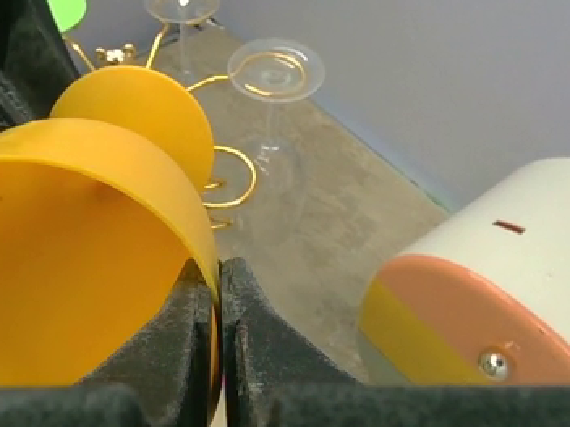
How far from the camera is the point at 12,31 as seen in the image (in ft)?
0.89

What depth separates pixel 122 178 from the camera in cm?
12.5

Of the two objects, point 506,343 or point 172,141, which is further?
point 506,343

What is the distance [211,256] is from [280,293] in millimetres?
560

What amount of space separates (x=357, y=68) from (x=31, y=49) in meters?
0.58

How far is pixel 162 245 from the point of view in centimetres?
18.7

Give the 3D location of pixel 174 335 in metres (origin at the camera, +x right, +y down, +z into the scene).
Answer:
(-0.017, 0.018, 0.095)

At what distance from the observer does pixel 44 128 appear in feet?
0.48

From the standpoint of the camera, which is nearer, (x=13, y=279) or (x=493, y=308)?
(x=13, y=279)

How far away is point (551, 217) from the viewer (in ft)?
1.51

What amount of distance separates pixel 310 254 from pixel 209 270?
1.976 ft

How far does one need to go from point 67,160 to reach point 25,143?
0.02 metres

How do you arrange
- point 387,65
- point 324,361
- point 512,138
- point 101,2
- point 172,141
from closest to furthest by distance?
point 324,361, point 172,141, point 512,138, point 387,65, point 101,2

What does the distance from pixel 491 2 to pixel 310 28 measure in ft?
0.90

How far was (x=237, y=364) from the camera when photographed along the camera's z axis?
0.289 ft

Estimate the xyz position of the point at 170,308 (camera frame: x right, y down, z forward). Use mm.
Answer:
(-20, 16, 109)

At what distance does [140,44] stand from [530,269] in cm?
74.6

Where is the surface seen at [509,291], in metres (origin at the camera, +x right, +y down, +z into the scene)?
(0.139, 0.049, 0.411)

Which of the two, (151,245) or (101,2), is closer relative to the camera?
(151,245)

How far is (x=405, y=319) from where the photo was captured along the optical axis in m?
0.49

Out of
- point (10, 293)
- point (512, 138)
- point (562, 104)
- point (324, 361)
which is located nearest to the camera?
point (324, 361)

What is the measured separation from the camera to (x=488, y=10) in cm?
62.4

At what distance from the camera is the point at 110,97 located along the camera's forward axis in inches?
10.41
